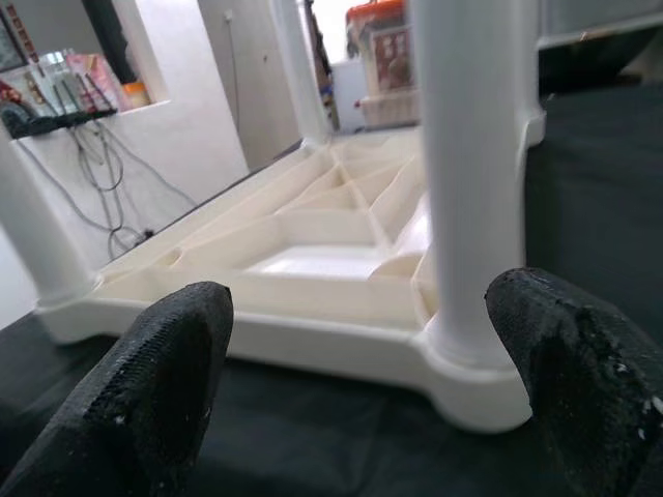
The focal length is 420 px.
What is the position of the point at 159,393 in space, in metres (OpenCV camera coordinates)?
(-0.027, 0.024, 0.067)

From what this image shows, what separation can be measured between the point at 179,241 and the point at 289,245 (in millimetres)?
108

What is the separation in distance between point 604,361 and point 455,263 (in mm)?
98

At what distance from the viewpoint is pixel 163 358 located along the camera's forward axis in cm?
6.9

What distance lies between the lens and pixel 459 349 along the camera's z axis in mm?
179

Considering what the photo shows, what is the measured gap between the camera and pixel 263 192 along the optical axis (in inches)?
19.59

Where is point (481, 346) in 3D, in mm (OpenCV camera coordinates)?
(61, 42, 171)

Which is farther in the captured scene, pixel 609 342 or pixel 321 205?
pixel 321 205

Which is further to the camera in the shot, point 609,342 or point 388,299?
point 388,299

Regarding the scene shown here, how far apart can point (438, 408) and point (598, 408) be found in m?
0.141

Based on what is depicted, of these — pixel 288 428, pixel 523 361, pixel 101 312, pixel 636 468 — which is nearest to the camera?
pixel 636 468

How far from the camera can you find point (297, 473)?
180 mm

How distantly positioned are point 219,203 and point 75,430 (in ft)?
1.446

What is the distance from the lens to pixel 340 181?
1.645ft

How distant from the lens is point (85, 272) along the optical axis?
0.338m

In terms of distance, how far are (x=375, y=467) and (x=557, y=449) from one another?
0.393ft

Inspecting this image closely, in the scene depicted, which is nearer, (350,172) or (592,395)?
(592,395)

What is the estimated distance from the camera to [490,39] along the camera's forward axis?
12.6cm

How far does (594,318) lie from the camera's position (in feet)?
0.225

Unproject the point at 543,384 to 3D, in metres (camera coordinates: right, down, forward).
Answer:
(0.039, 0.026, 0.078)

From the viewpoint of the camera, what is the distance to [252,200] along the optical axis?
0.481 metres

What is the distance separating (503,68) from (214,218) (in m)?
0.372

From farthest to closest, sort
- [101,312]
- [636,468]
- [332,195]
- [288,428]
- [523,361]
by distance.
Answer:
1. [332,195]
2. [101,312]
3. [288,428]
4. [523,361]
5. [636,468]
